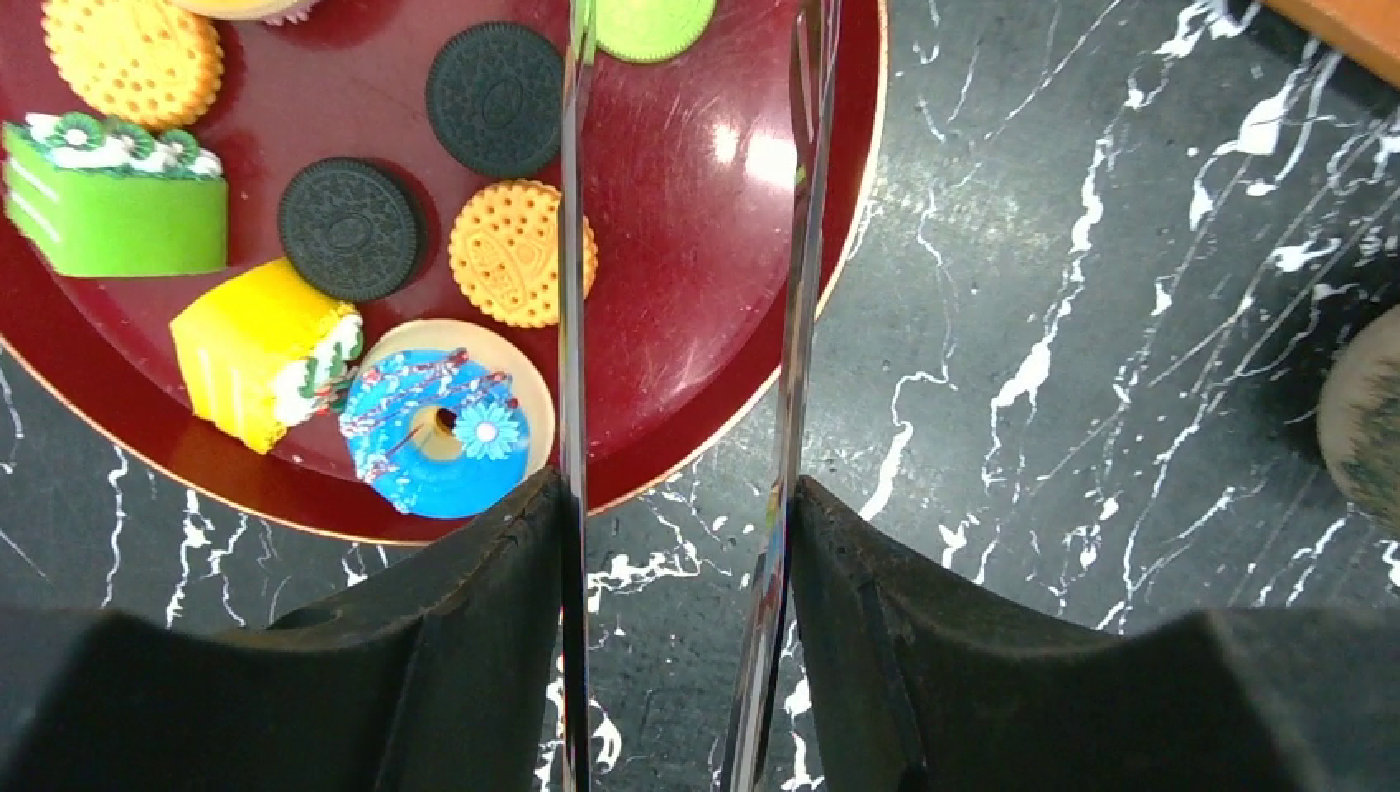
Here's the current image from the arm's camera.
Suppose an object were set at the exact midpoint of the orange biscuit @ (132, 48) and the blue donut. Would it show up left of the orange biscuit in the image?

no

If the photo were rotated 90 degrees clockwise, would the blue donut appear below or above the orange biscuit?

below

